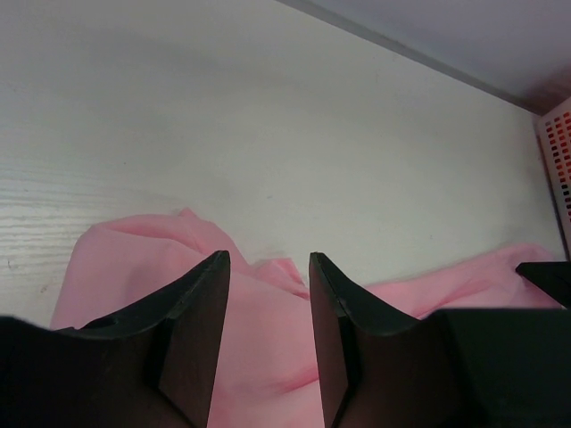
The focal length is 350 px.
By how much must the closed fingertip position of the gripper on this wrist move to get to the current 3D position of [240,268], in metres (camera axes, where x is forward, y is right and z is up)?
(0.087, -0.022, -0.016)

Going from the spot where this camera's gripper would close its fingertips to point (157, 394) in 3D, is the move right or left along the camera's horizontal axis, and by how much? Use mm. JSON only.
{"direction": "left", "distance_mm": 19}

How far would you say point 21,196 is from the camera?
183 millimetres

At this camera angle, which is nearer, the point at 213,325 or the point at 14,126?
the point at 213,325

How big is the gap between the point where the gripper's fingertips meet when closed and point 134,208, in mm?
107

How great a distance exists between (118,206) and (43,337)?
18.2 cm

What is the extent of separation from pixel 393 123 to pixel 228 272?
0.283m

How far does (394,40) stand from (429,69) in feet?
0.183

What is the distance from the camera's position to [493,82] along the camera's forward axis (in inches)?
20.98

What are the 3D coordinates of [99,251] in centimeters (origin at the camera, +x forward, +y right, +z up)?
(19.6, -10.3, -1.8)

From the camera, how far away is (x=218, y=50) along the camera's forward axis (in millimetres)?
269

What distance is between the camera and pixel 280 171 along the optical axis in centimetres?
27.5

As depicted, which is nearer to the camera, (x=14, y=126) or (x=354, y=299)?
(x=354, y=299)

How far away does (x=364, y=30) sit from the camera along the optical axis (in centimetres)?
39.9

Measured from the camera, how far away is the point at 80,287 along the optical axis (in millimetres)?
187

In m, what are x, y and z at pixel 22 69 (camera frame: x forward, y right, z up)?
(0.196, -0.147, 0.085)

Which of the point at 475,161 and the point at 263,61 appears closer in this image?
the point at 263,61

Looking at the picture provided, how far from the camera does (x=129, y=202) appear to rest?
210mm

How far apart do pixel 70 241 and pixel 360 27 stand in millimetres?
375

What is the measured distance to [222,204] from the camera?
0.243 metres

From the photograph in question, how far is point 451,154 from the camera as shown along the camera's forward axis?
0.413m

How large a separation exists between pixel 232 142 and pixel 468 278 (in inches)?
11.41

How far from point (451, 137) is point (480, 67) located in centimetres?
16.3

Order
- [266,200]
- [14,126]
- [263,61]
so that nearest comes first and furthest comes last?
[14,126] → [266,200] → [263,61]

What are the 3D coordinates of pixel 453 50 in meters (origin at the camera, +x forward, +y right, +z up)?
(0.458, 0.228, 0.225)

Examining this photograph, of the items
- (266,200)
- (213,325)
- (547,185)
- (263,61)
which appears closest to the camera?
(213,325)

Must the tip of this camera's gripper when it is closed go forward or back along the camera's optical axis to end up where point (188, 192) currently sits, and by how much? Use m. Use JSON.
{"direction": "forward", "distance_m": 0.082}
